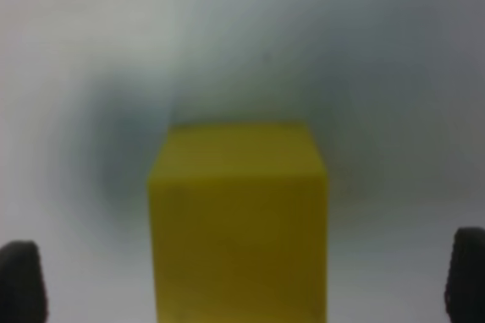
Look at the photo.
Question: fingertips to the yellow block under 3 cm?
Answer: yes

